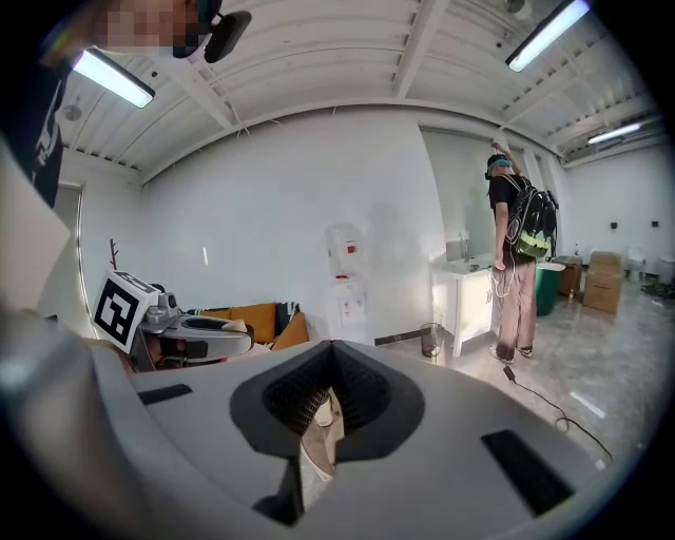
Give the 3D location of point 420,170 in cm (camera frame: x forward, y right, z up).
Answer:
(145.8, 92.5, 101.6)

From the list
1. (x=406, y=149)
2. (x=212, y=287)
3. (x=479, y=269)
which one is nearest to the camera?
(x=479, y=269)

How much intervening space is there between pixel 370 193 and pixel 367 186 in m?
0.084

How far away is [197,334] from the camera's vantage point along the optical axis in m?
0.129

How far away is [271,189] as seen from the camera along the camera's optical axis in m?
1.511

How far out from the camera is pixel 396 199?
149.5cm

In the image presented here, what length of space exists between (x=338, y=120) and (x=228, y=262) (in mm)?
2015

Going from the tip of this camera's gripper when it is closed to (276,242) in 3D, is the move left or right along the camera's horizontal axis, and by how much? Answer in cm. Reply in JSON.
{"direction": "left", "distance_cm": 58.7}

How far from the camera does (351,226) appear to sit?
1.317m

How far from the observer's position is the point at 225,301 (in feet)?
5.341

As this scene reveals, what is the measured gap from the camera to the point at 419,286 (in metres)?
1.567

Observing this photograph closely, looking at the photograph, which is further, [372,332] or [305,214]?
[305,214]

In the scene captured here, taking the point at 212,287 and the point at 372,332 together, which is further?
the point at 212,287

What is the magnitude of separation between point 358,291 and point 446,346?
114.8cm

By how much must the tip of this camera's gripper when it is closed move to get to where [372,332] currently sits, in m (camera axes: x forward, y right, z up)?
(1.219, 0.343, -0.561)

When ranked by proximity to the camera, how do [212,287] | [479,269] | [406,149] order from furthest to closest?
[212,287]
[406,149]
[479,269]

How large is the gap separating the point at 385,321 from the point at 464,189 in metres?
1.936

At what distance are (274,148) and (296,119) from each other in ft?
1.462

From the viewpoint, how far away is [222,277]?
1605 mm

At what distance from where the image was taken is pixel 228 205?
1533mm

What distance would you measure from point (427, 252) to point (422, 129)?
1.629 m

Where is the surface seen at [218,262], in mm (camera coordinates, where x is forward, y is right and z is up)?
(1592, -1338, 20)

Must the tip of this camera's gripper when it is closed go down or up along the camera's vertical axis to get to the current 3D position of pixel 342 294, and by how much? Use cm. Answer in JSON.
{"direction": "down", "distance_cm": 19.8}

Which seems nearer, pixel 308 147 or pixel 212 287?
pixel 308 147

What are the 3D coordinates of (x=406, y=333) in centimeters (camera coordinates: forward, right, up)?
(161.6, 80.6, -79.0)

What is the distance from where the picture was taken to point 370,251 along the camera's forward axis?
5.075 ft

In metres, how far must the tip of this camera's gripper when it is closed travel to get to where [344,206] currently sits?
1.542
